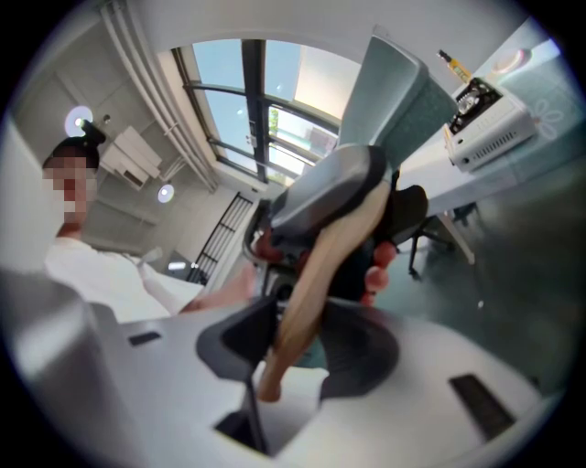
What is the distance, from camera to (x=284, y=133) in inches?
88.88

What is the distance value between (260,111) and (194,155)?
3.140m

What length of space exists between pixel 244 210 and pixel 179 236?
3213 millimetres

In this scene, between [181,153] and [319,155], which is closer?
[319,155]

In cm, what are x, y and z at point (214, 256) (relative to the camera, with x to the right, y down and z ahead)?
(-325.0, 103.7, 513.8)

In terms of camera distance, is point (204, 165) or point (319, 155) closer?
point (319, 155)

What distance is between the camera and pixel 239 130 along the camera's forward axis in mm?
2732

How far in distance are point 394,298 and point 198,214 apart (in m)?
6.749

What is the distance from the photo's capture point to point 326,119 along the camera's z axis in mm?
1623

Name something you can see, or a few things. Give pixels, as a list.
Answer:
- pan (398,100)
- handle (316,274)
- stove (485,119)

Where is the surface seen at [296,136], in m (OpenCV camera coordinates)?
(0.032, -1.705, 2.207)

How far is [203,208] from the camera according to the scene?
5.340 metres

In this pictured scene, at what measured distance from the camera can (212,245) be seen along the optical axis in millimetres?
5163

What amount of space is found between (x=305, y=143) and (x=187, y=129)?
11.271 ft

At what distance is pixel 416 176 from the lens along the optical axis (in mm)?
487

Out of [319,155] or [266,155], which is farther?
[266,155]

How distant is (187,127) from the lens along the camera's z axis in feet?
8.762

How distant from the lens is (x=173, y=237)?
4.965 metres
